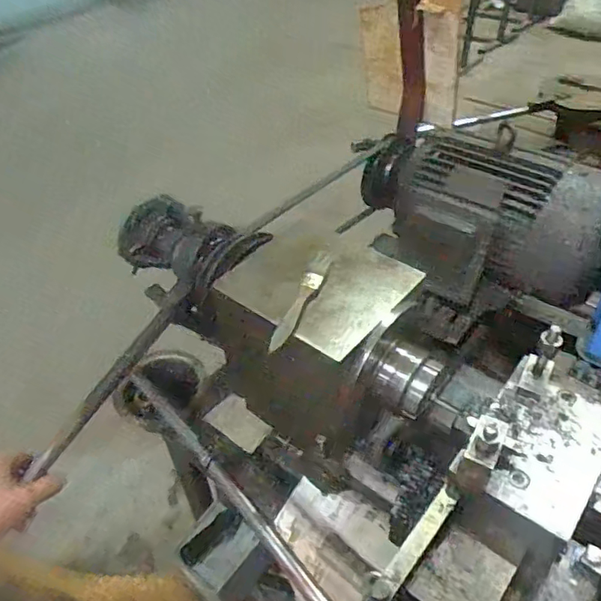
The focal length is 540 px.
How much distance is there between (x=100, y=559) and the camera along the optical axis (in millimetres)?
1407

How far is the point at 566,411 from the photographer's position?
559mm

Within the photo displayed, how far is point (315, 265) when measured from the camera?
1.922 feet

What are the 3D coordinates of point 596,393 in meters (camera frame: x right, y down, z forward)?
(0.317, 0.100, 0.573)

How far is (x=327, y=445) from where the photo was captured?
0.605 metres

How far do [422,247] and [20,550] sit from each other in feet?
3.977

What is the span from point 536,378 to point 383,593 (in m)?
0.274

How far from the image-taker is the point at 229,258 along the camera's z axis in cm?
64.4

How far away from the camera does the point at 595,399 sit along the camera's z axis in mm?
569

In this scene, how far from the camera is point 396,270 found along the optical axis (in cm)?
58.2

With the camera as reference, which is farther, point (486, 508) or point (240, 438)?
point (240, 438)

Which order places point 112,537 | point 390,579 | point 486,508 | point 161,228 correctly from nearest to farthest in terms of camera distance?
point 390,579 < point 486,508 < point 161,228 < point 112,537

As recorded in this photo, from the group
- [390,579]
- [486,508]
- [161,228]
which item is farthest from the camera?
[161,228]

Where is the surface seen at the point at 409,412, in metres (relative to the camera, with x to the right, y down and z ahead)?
(0.111, 0.114, 0.547)

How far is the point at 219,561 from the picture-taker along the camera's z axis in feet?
2.400

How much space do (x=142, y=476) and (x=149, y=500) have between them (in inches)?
3.16

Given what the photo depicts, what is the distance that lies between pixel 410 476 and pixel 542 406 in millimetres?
158

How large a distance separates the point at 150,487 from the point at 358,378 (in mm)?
1128

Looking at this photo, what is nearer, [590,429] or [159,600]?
[590,429]

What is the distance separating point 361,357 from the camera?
0.515m

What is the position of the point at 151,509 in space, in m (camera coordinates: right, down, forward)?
(-0.407, 0.573, 1.467)

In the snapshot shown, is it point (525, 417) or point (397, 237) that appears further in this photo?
point (397, 237)

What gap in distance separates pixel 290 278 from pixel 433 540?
292 mm
